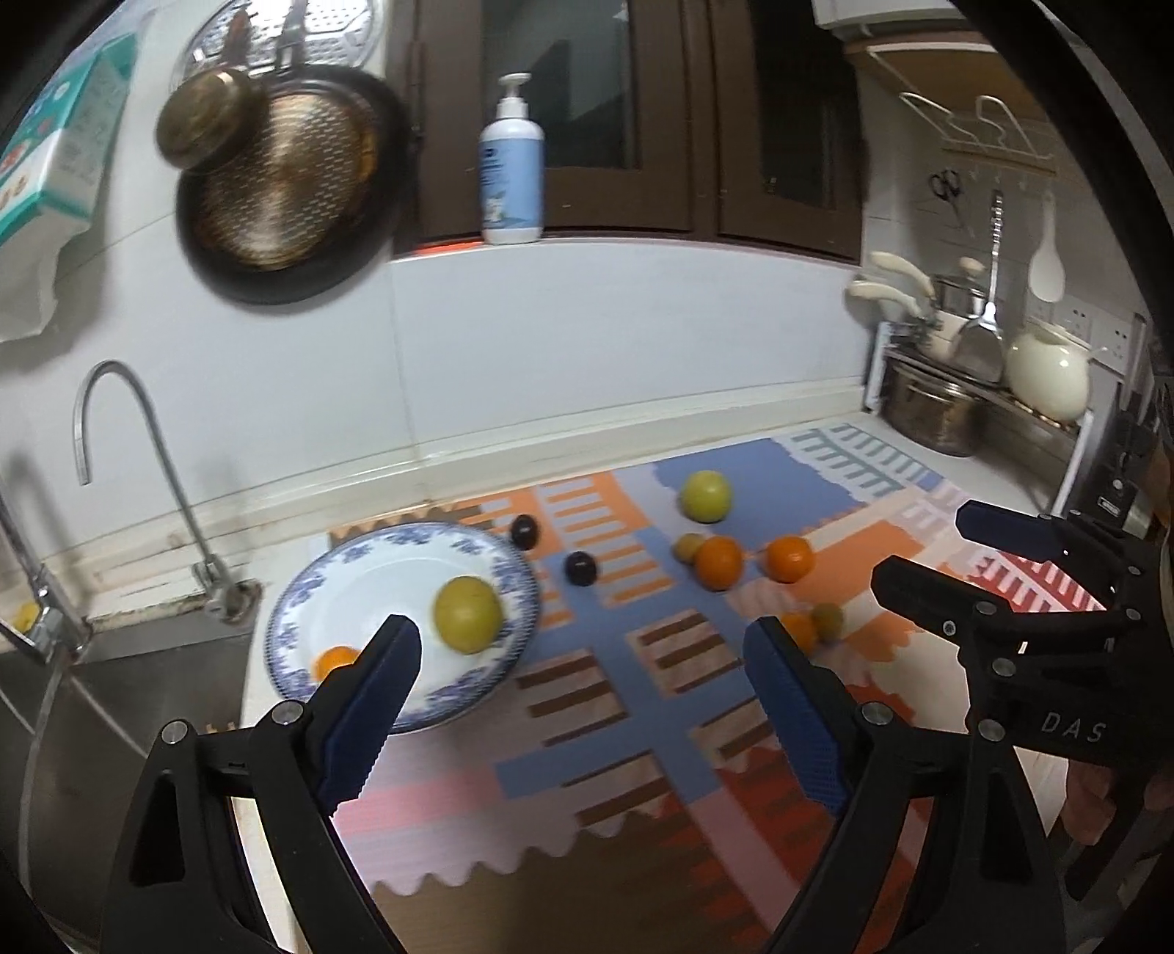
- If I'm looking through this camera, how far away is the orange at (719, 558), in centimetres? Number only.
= 32.0
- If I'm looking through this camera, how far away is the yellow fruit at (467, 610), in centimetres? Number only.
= 26.8
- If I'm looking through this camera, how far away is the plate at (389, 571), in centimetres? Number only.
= 35.5
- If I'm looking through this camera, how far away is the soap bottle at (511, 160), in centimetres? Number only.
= 32.8
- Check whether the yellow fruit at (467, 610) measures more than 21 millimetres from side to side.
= yes
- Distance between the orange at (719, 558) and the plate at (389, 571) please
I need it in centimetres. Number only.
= 26.7
